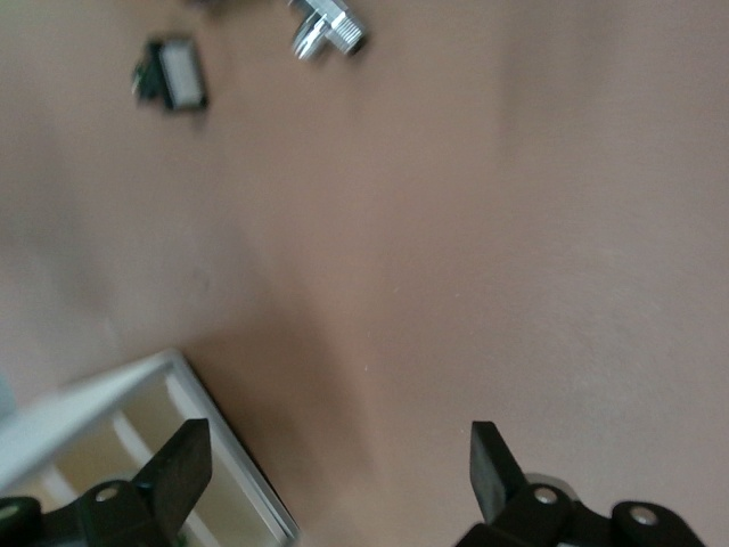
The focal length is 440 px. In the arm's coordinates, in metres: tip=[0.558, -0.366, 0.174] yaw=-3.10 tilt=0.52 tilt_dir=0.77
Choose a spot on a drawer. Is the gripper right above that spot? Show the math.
Drawer: at (137, 382)
Going straight down, the gripper lands at: (451, 268)
Gap right in the picture ≈ -0.294 m
Gap up in the picture ≈ -0.145 m
Picture right, in the arm's axes = (cos(yaw), sin(yaw)) = (cos(-3.10), sin(-3.10)) = (-0.999, -0.042)
Picture up, in the arm's axes = (-sin(yaw), cos(yaw)) = (0.042, -0.999)
Move = gap right · picture right + gap up · picture up = -0.294 · (-0.999, -0.042) + (-0.145) · (0.042, -0.999) = (0.288, 0.157) m
New position = tip + move = (0.558, -0.366) + (0.288, 0.157) = (0.846, -0.209) m
Distance to move = √(0.288² + 0.157²) = 0.328 m
Lined up (within 0.02 m)? 0.328 ≥ 0.02, so no
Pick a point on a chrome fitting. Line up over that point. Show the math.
Chrome fitting: at (328, 29)
Going straight down, the gripper lands at: (451, 268)
Gap right in the picture ≈ -0.079 m
Gap up in the picture ≈ 0.151 m
Picture right, in the arm's axes = (cos(yaw), sin(yaw)) = (cos(-3.10), sin(-3.10)) = (-0.999, -0.042)
Picture up, in the arm's axes = (-sin(yaw), cos(yaw)) = (0.042, -0.999)
Move = gap right · picture right + gap up · picture up = -0.079 · (-0.999, -0.042) + 0.151 · (0.042, -0.999) = (0.085, -0.148) m
New position = tip + move = (0.558, -0.366) + (0.085, -0.148) = (0.643, -0.514) m
Distance to move = √(0.085² + (-0.148)²) = 0.171 m
Lined up before the move (within 0.02 m)? 0.171 ≥ 0.02, so no
